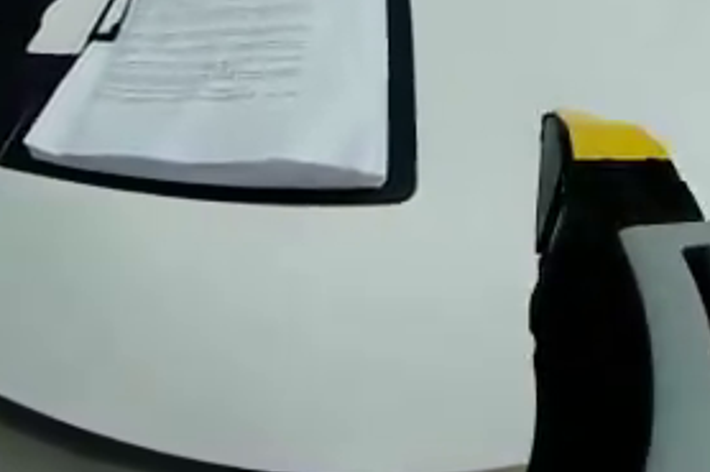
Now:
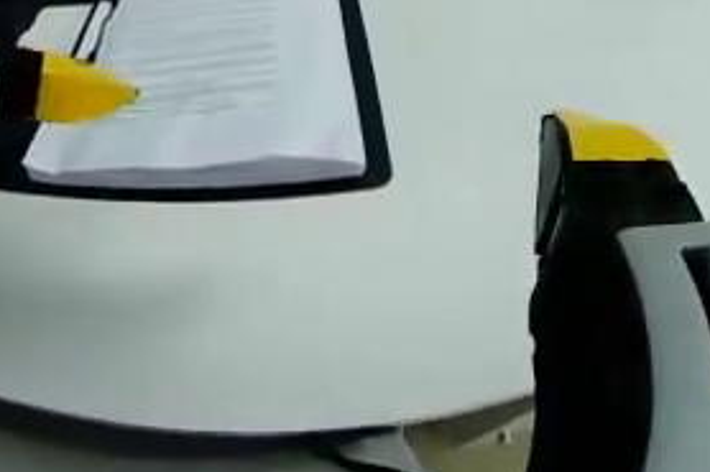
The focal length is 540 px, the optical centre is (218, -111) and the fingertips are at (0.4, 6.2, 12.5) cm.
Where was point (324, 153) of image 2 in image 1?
[340, 159]
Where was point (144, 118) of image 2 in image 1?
[155, 102]
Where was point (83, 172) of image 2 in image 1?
[85, 156]
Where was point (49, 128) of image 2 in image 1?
[57, 106]
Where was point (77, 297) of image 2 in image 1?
[76, 290]
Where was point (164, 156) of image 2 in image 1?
[169, 147]
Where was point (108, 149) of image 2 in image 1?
[113, 133]
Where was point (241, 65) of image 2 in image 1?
[266, 48]
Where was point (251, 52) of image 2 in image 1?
[280, 33]
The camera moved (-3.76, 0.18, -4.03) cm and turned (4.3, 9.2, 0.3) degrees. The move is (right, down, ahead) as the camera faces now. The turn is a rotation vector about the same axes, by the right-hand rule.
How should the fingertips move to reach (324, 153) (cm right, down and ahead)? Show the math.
Same point in image 1: (340, 159)
Lens distortion: large, but it mostly cancels out here
With the camera's turn undone = (340, 159) rotated by (-4.3, -9.2, -0.3) degrees = (256, 204)
Parallax in x = 256 - 324 = -68 px
Pixels from centre = 256 - 218 = 38 px
Depth = (focal length × move right - pixels from centre × move ahead) / parallax = (540 × (-3.76) - 38 × (-4.03)) / (-68) = (-2030.4 - (-153.14)) / (-68) = -1877.26 / (-68) = 27.6 cm
Right of the camera ≈ 6.0 cm
Down from the camera ≈ 15.0 cm
Offset = (right, down, depth) - fingertips = (6.0, 15.0, 27.6) - (0.4, 6.2, 12.5) = (5.6, 8.8, 15.1) cm
Would the fingertips close on that exact spot? no
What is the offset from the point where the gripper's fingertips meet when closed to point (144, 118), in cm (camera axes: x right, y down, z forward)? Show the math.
Same point in image 1: (155, 102)
Lens distortion: large, but it mostly cancels out here
With the camera's turn undone = (155, 102) rotated by (-4.3, -9.2, -0.3) degrees = (62, 159)
Parallax in x = 62 - 144 = -82 px
Pixels from centre = 62 - 218 = -156 px
Depth = (focal length × move right - pixels from centre × move ahead) / parallax = (540 × (-3.76) - (-156) × (-4.03)) / (-82) = (-2030.4 - 628.68) / (-82) = -2659.08 / (-82) = 32.4 cm
Right of the camera ≈ -4.8 cm
Down from the camera ≈ 14.8 cm
Offset = (right, down, depth) - fingertips = (-4.8, 14.8, 32.4) - (0.4, 6.2, 12.5) = (-5.2, 8.6, 19.9) cm
Would the fingertips close on that exact spot? no
